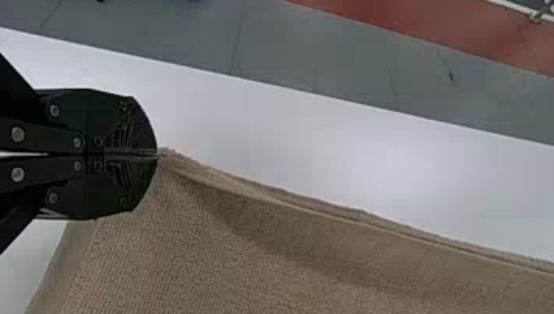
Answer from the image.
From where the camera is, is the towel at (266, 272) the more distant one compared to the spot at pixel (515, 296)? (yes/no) no
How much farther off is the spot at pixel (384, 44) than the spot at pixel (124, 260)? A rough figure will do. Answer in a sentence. The range offset of the spot at pixel (384, 44) beyond the spot at pixel (124, 260) is 1.72 m.
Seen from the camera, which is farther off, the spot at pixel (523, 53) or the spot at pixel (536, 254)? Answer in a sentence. Of the spot at pixel (523, 53) and the spot at pixel (536, 254), the camera is farther from the spot at pixel (523, 53).
